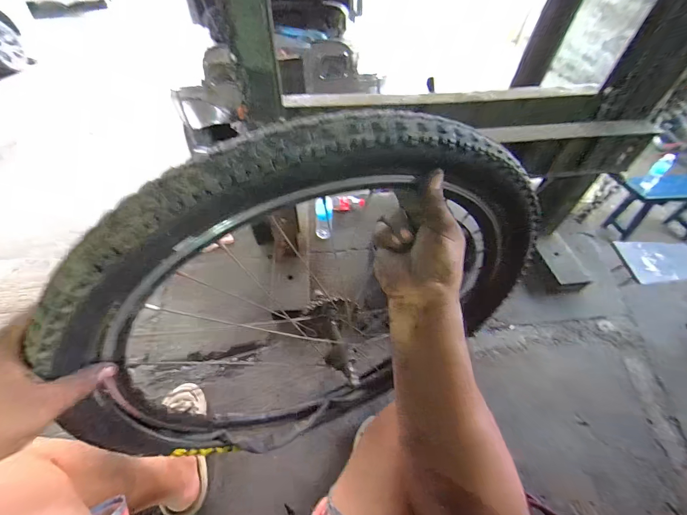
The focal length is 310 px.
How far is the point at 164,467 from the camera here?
662 mm

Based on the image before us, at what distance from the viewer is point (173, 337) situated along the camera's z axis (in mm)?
977

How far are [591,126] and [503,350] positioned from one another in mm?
681

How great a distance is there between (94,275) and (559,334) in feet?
4.00

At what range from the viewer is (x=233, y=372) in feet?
3.03

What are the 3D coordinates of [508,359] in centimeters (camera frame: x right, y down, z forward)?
(53.1, 32.9, 98.5)

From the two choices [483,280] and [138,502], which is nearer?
[483,280]

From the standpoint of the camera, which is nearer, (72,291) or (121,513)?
(72,291)

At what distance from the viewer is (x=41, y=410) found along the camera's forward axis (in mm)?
263

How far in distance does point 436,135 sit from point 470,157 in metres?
0.05

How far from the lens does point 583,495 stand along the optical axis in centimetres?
73.4

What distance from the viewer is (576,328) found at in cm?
100.9

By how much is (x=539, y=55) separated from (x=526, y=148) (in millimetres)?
820

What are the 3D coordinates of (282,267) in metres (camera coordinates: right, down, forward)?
(-0.210, 0.035, 1.059)

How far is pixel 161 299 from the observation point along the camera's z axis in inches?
41.33

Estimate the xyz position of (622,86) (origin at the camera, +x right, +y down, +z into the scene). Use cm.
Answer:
(75.8, -46.5, 83.2)

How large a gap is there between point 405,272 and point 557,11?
1568 millimetres

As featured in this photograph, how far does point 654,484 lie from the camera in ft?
2.43

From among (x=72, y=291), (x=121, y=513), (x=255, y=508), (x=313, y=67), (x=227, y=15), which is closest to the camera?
(x=72, y=291)

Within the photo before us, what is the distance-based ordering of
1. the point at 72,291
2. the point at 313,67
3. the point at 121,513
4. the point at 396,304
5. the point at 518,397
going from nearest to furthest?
the point at 72,291 < the point at 396,304 < the point at 121,513 < the point at 518,397 < the point at 313,67

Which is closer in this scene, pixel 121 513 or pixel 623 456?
pixel 121 513

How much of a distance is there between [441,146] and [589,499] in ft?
3.11

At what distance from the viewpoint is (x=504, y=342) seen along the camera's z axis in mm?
1003
